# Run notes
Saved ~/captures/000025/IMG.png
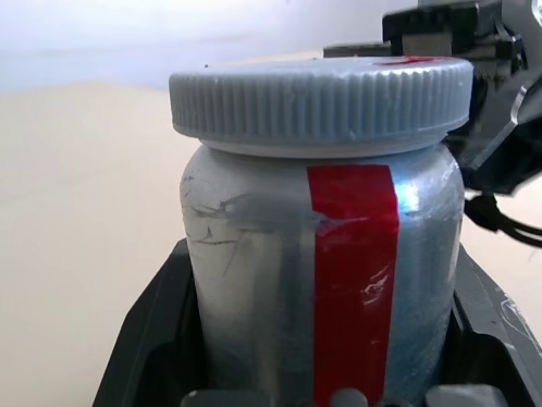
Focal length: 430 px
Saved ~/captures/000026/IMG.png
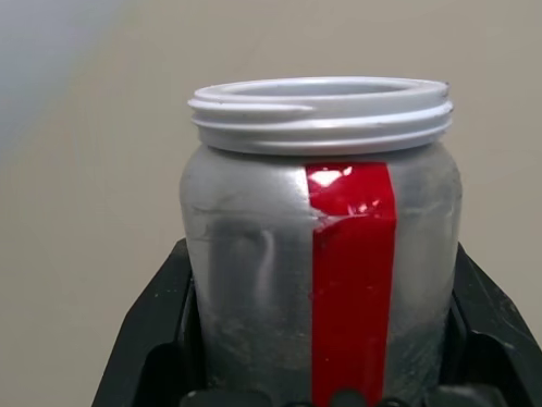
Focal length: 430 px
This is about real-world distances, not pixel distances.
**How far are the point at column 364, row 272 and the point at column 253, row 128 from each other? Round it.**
It's about 1 inch.

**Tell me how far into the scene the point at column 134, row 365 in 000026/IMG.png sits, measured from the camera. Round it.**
3 inches or so.

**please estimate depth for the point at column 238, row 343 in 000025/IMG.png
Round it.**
Approximately 3 inches.

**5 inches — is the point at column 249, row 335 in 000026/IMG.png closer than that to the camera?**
yes

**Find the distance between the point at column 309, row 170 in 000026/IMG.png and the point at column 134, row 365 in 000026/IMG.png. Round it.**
Looks like 2 inches.

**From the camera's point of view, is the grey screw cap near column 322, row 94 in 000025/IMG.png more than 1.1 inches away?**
yes

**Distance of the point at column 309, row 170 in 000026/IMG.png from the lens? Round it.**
Estimated at 3 inches.

